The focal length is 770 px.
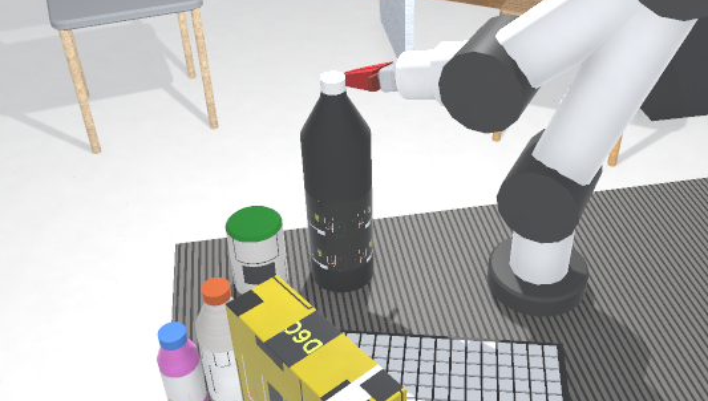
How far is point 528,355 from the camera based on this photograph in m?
0.944

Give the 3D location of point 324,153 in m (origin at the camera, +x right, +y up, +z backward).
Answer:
(-0.034, 0.057, -0.923)

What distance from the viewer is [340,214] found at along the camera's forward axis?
0.978 metres

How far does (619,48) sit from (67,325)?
157.8 centimetres

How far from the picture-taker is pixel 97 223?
7.346 feet

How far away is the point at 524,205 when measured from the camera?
3.036 ft

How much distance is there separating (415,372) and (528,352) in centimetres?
14.4

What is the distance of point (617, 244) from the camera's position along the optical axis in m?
1.119

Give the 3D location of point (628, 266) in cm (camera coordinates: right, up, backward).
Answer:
(39.5, -9.4, -108.2)

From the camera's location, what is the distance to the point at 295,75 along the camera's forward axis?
2908mm

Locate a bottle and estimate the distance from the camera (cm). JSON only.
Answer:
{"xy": [218, 347], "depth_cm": 84.3}

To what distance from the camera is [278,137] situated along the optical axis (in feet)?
8.429

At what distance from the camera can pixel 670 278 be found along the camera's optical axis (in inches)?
41.74

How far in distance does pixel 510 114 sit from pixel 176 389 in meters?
0.486

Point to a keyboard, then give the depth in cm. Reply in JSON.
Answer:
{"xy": [476, 381], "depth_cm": 91.2}

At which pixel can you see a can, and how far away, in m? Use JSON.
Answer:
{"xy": [257, 247], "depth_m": 0.997}

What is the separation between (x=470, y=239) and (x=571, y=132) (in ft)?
1.059
